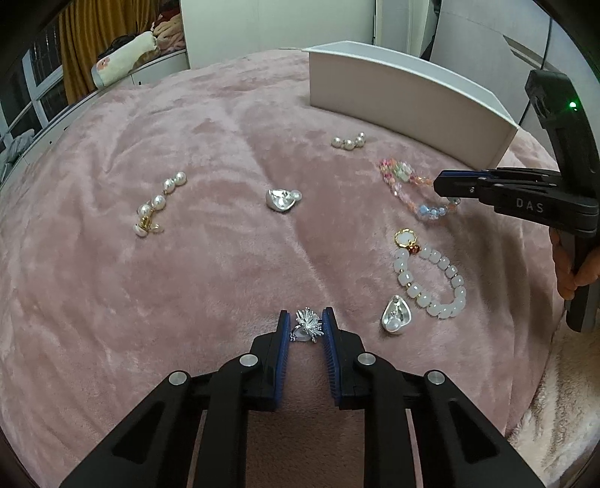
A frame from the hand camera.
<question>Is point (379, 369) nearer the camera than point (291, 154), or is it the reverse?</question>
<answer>Point (379, 369)</answer>
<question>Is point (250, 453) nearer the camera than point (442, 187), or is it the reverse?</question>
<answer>Point (250, 453)</answer>
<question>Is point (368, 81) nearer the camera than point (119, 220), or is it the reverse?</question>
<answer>Point (119, 220)</answer>
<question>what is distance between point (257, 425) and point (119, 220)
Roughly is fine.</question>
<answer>~179mm</answer>
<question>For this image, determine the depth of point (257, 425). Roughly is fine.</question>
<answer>~92mm</answer>
